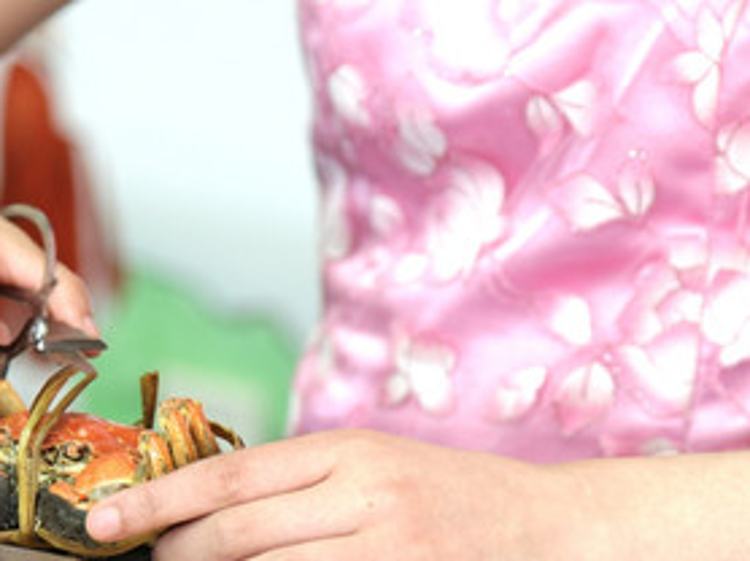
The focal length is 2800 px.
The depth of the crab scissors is 956 mm.
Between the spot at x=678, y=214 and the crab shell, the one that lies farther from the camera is the spot at x=678, y=214.
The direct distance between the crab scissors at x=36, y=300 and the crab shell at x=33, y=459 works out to 127 mm.
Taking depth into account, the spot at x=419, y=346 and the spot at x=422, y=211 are 52 mm apart.
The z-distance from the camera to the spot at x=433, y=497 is 853 mm.
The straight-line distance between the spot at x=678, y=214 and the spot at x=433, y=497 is 236 mm.
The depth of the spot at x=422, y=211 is 1085 mm.
